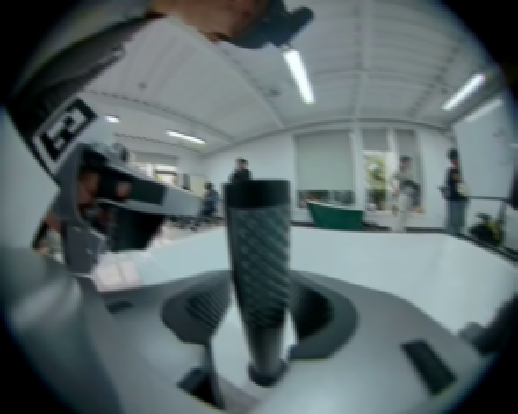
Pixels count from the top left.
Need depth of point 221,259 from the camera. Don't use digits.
thirty-eight centimetres
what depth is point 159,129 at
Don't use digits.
two hundred forty-four centimetres
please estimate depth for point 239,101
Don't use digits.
two hundred three centimetres
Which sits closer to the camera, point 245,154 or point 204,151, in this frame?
point 245,154
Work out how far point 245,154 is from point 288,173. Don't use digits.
one hundred fifty-five centimetres
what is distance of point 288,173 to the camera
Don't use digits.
three hundred sixteen centimetres
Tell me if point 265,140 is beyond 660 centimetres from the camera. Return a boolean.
false
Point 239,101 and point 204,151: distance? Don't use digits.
two hundred ninety-seven centimetres
